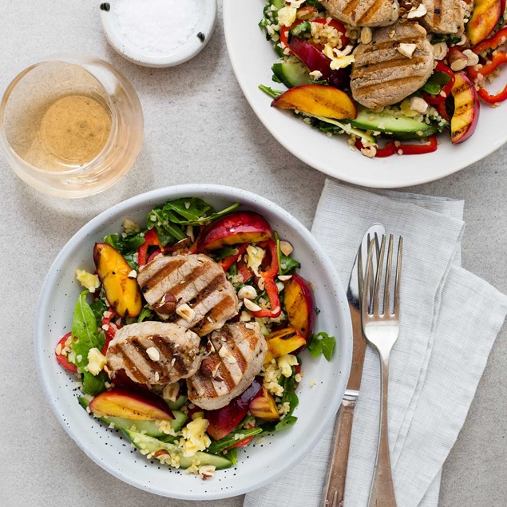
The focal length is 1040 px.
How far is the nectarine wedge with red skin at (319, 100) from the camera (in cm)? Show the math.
Endpoints: (273, 99), (357, 115)
True size ~ 5.7 cm
Size in pixels = sqrt((357 - 273)**2 + (115 - 99)**2) = 86 px
Distance = focal length * true size / size in pixels = 1040 * 5.7 / 86 = 68.9 cm
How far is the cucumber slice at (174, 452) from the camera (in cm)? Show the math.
Endpoints: (124, 433), (232, 464)
True size ~ 7.3 cm
Size in pixels = sqrt((232 - 124)**2 + (464 - 433)**2) = 112 px
Distance = focal length * true size / size in pixels = 1040 * 7.3 / 112 = 67.8 cm
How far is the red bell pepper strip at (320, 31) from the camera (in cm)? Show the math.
Endpoints: (280, 34), (350, 38)
True size ~ 4.7 cm
Size in pixels = sqrt((350 - 280)**2 + (38 - 34)**2) = 70 px
Distance = focal length * true size / size in pixels = 1040 * 4.7 / 70 = 69.8 cm
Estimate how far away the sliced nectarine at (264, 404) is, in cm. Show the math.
Endpoints: (264, 388), (264, 420)
True size ~ 2.1 cm
Size in pixels = 420 - 388 = 32 px
Distance = focal length * true size / size in pixels = 1040 * 2.1 / 32 = 68.2 cm
